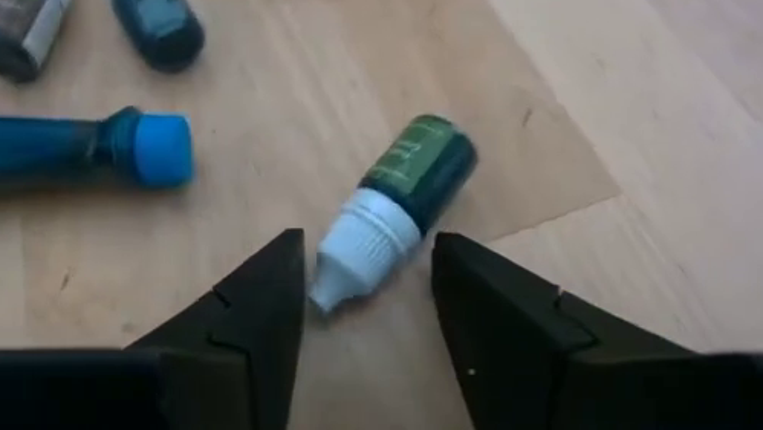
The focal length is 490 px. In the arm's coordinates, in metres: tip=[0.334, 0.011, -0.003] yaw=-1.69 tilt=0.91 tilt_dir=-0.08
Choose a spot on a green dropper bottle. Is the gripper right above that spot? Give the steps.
Green dropper bottle: at (401, 192)
Where the gripper would land: (366, 247)
Error right in the picture ~ 0.007 m
Error up in the picture ~ 0.008 m
Picture right, in the arm's axes = (cos(yaw), sin(yaw)) = (cos(-1.69), sin(-1.69)) = (-0.119, -0.993)
Picture up, in the arm's axes = (-sin(yaw), cos(yaw)) = (0.993, -0.119)
Move = error right * picture right + error up * picture up = 0.007 * (-0.119, -0.993) + 0.008 * (0.993, -0.119) = (0.007, -0.008) m
Target = tip + move = (0.334, 0.011) + (0.007, -0.008) = (0.341, 0.003) m
Distance to move = sqrt(0.007**2 + (-0.008)**2) = 0.011 m
Lined up (within 0.02 m)? 0.011 < 0.02, so yes
